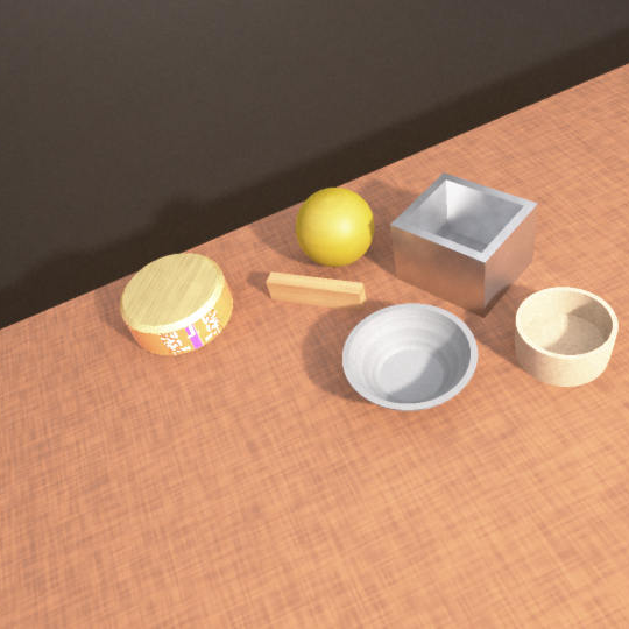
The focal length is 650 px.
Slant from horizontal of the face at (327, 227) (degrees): 48
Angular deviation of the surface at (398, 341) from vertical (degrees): 43
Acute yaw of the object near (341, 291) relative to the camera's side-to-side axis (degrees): 19
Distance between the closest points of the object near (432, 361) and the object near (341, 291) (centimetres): 3.3
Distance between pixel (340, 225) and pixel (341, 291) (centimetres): 5.0
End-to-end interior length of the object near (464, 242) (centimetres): 6.3
